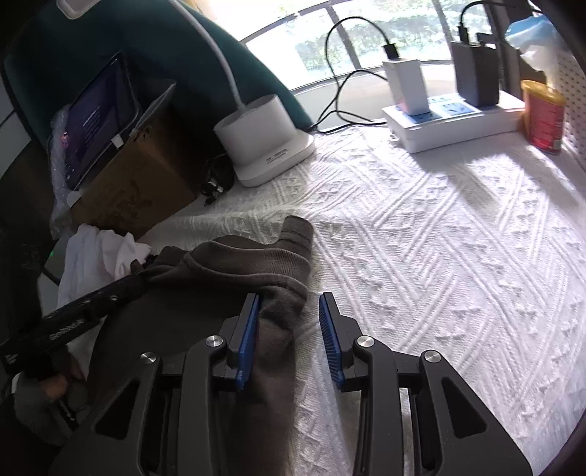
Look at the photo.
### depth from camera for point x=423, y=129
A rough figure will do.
around 15 centimetres

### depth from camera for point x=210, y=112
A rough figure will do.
around 26 centimetres

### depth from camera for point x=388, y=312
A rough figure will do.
around 11 centimetres

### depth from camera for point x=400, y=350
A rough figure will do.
around 9 centimetres

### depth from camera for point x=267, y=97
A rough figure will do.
around 25 centimetres

